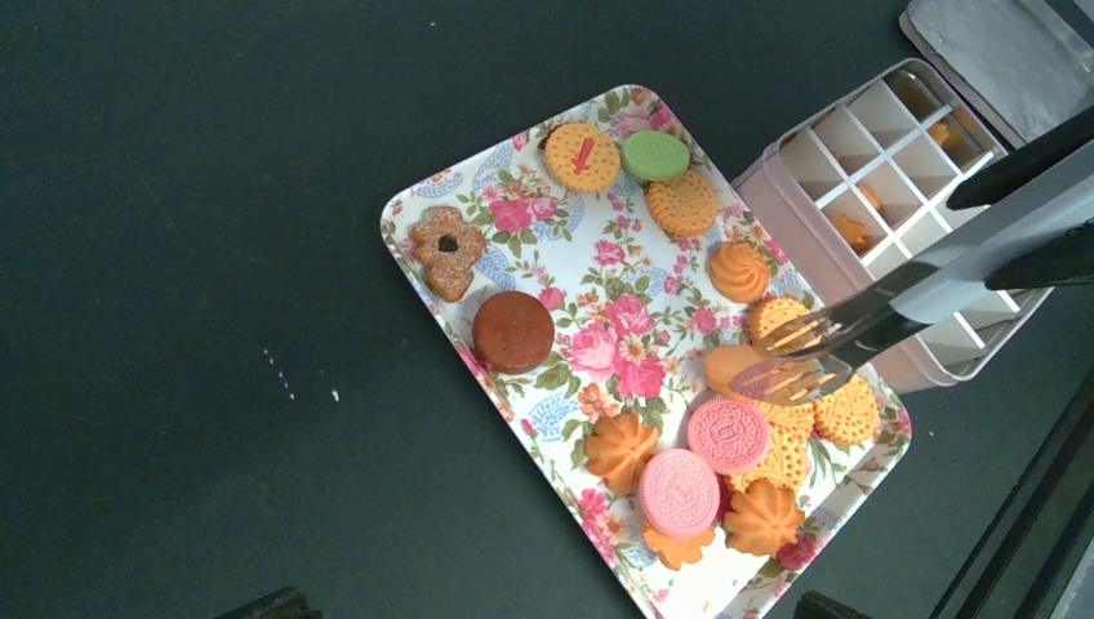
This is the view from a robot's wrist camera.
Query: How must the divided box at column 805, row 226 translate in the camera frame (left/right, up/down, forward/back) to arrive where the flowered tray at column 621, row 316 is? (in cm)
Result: Left by 11.2 cm, down by 5.5 cm, back by 0.4 cm.
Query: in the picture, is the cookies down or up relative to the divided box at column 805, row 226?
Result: Down.
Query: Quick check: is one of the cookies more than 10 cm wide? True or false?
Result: False.
